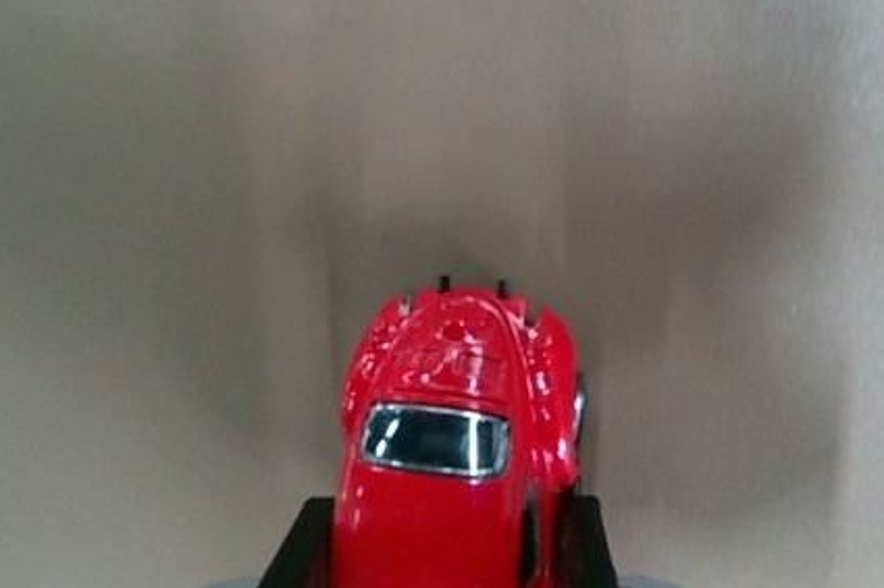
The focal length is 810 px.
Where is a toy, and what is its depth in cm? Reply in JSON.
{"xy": [448, 458], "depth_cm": 13.3}
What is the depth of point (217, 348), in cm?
18.6
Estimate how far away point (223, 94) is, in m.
0.172
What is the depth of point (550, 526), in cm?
14.0
